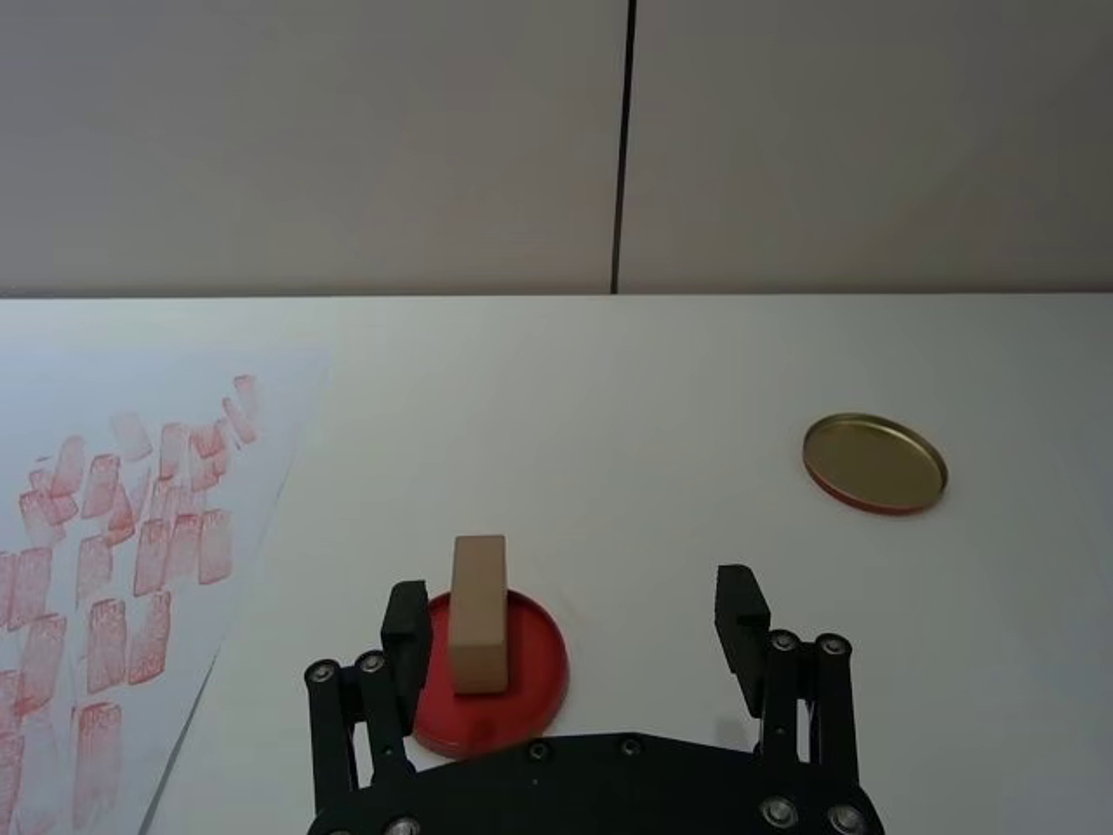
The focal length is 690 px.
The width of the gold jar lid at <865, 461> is 0.064 meters.
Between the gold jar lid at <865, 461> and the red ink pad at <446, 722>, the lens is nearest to the red ink pad.
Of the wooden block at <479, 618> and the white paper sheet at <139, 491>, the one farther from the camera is the white paper sheet.
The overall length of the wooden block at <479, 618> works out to 0.053 meters.
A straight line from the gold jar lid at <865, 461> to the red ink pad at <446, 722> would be 0.220 meters long.
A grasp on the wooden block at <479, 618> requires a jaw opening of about 0.018 meters.
